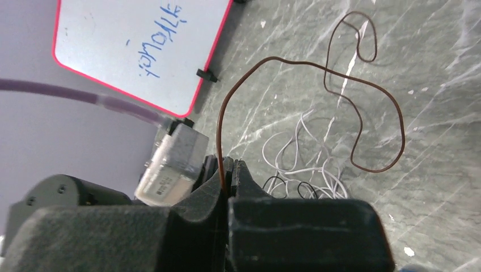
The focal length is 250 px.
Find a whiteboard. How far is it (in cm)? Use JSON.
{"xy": [137, 45], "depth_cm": 46.8}
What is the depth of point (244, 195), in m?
0.088
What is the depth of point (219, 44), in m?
0.498
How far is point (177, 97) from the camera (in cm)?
49.9
